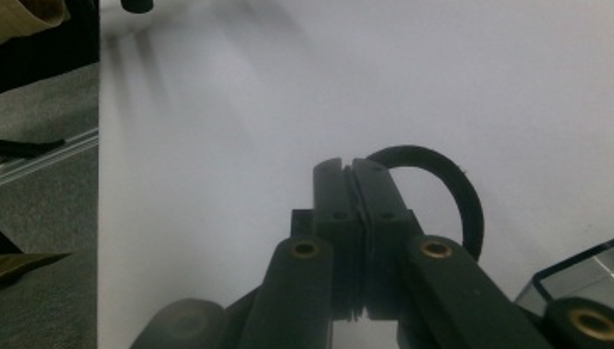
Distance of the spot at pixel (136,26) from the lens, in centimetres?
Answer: Measured from the camera, the spot at pixel (136,26) is 31.4 cm away.
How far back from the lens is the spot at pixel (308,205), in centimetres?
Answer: Looking through the camera, the spot at pixel (308,205) is about 18.0 cm away.
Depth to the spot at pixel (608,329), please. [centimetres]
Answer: Looking through the camera, the spot at pixel (608,329) is about 5.0 cm away.
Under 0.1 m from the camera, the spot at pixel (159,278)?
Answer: No.
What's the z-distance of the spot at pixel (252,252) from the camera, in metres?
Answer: The spot at pixel (252,252) is at a depth of 0.170 m.
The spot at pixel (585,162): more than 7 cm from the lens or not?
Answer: Yes.
